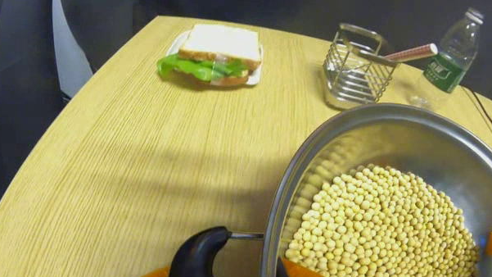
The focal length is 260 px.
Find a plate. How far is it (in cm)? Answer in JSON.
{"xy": [255, 82], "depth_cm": 30.4}
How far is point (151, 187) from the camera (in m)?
0.204
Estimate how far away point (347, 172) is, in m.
0.191
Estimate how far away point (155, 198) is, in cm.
19.8
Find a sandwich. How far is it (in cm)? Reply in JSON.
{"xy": [218, 53], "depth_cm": 27.6}
